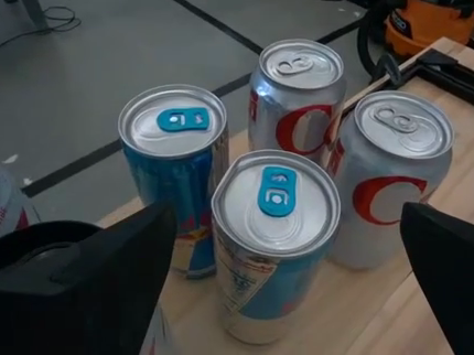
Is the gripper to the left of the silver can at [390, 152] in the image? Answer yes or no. Yes.
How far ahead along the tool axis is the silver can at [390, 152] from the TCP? 7.1 centimeters.
